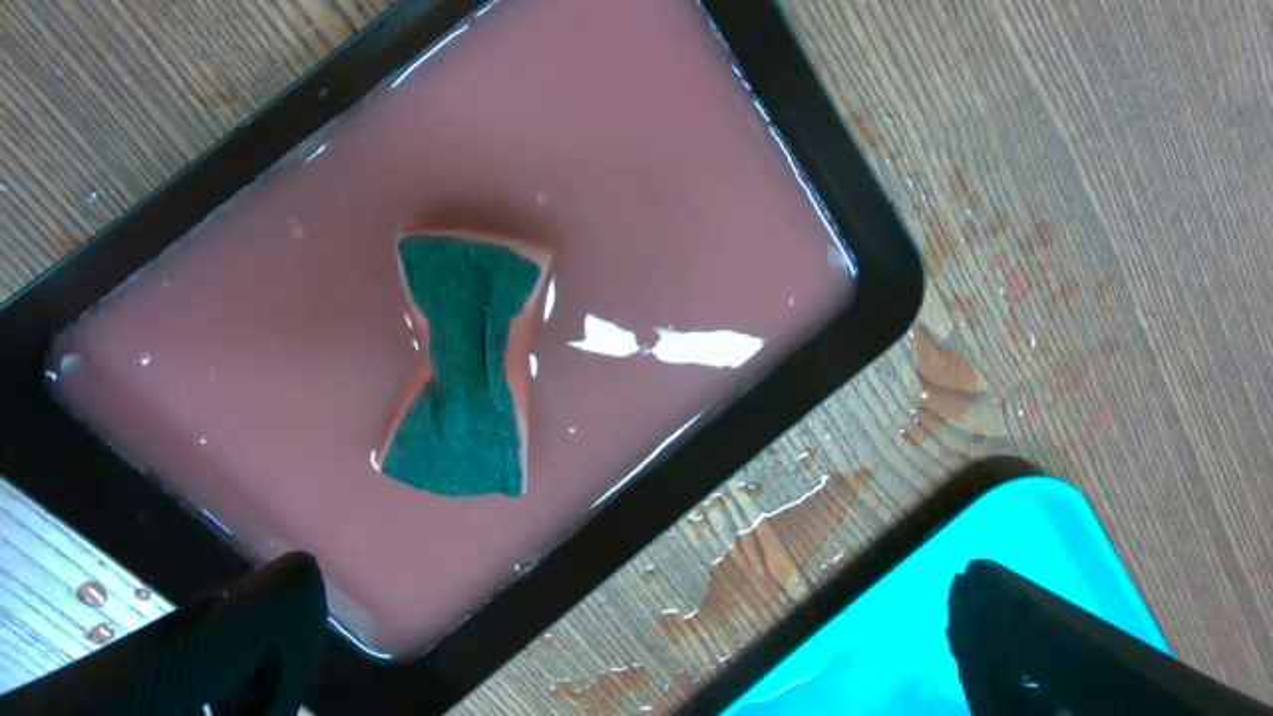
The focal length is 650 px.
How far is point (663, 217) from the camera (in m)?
0.247
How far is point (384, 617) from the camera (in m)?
0.257
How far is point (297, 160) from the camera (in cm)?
21.3
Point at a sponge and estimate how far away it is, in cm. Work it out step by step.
Pixel: (452, 450)
Edge pixels: (447, 494), (476, 233)
Size in pixels = √((476 - 447)² + (494 - 233)²) = 263 px
True size ≈ 9.1 cm
Distance from the camera = focal length · true size / size in pixels = 650 · 9.1 / 263 = 22.5 cm
